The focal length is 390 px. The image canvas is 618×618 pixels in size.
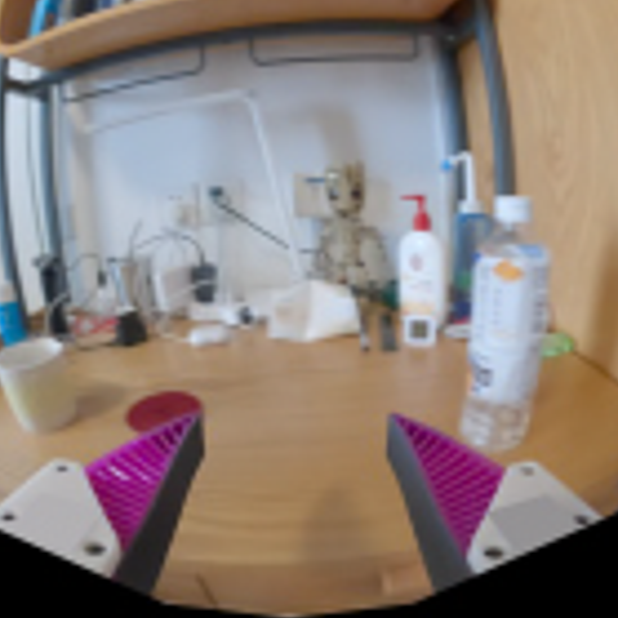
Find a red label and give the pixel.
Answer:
(162, 411)

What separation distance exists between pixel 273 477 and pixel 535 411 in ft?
1.09

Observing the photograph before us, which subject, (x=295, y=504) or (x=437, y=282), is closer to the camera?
(x=295, y=504)

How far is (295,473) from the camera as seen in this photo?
1.291 feet

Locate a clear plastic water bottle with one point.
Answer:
(504, 326)

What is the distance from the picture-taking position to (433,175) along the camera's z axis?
0.94 metres

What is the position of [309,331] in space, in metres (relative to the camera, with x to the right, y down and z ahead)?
(0.000, 0.044, 0.759)

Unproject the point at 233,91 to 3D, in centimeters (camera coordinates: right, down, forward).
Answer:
(-19.1, -55.1, 86.6)

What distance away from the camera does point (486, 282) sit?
33.0cm

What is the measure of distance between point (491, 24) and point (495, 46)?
0.06 metres

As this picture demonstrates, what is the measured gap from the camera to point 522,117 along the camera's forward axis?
617mm

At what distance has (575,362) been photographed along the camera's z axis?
1.686ft

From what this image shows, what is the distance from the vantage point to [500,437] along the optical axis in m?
0.36

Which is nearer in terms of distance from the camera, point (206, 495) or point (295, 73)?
point (206, 495)

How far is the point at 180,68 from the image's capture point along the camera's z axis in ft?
2.77

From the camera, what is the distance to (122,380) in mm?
606

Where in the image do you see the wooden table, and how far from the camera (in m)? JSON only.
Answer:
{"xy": [291, 437], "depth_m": 0.457}

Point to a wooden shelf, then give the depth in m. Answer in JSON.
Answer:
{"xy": [237, 6], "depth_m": 0.627}

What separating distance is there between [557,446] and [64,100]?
4.441 ft

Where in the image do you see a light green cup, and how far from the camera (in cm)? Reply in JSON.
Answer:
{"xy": [37, 389], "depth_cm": 41.9}

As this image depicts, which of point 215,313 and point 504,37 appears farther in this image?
point 215,313

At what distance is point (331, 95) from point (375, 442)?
82.0cm
